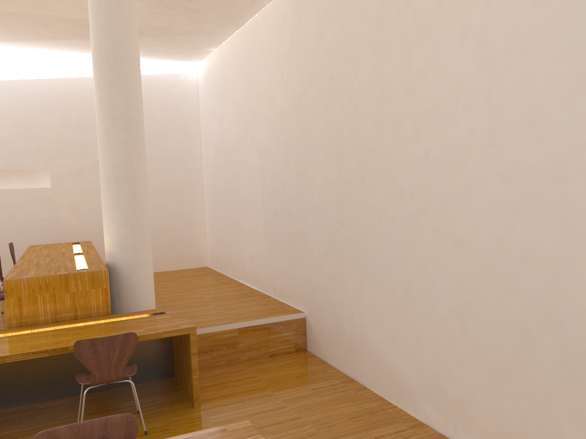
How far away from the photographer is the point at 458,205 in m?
2.92

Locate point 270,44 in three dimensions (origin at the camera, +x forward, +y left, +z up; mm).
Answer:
(5279, 229, 1824)

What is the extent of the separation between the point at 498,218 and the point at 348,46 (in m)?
1.92

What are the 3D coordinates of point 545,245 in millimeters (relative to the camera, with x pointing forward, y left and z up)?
(2406, -1195, -123)

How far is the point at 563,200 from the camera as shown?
7.54 ft

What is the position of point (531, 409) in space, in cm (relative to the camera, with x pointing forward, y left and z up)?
(254, -120, -95)

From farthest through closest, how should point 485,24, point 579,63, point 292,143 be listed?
point 292,143
point 485,24
point 579,63

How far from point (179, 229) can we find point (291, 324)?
3.75m

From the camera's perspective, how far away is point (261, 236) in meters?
5.93

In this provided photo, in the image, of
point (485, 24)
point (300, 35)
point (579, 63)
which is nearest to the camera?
point (579, 63)

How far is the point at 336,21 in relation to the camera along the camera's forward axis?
13.2ft

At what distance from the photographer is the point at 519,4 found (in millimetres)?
2446

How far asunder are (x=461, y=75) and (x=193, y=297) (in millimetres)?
4073

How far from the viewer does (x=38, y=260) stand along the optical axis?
4989mm

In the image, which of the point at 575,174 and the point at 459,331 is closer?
the point at 575,174

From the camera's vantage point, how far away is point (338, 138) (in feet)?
13.5

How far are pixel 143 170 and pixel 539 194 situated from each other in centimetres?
350

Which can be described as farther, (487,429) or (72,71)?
(72,71)

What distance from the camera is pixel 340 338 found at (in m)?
4.33

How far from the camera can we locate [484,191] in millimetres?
2732

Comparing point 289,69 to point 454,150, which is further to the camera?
point 289,69

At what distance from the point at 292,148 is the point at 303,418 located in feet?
8.32

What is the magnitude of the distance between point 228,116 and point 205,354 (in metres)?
3.43
